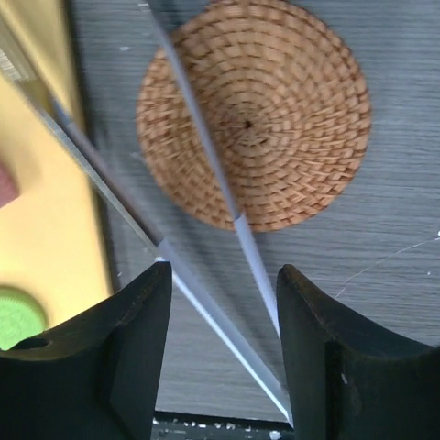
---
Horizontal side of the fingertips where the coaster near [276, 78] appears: right
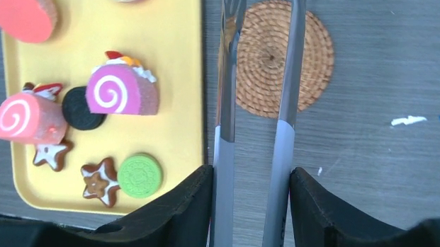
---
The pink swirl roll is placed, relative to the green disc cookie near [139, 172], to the left in this shot.
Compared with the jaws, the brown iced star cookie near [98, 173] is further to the left in the image.
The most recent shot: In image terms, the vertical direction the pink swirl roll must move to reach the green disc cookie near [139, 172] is down.
